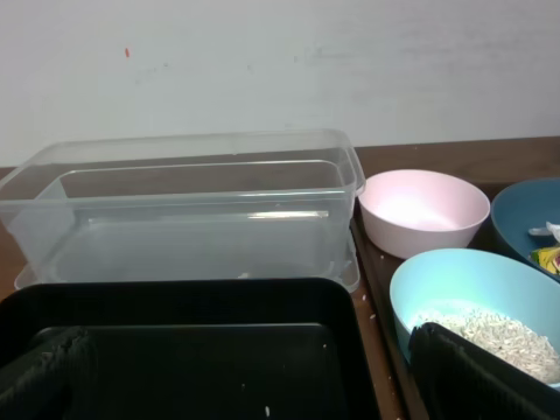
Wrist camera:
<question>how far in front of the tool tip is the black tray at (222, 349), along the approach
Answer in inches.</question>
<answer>That'd be 5.6 inches.</answer>
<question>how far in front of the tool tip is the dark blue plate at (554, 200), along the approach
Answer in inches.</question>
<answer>That'd be 10.9 inches.</answer>
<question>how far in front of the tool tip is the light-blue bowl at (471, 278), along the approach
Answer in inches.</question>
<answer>That'd be 6.7 inches.</answer>
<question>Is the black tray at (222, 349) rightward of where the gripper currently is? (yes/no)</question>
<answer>no</answer>
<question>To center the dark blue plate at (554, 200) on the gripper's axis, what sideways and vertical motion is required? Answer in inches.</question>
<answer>To center the dark blue plate at (554, 200) on the tool axis, the gripper moves 12.2 inches right and 3.4 inches down.</answer>
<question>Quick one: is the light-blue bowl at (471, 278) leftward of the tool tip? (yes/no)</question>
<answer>no</answer>
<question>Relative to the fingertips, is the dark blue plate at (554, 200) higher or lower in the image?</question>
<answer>The dark blue plate at (554, 200) is higher in the image.</answer>
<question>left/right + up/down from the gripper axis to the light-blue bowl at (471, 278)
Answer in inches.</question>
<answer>Move the gripper 6.9 inches right and 4.2 inches down.</answer>
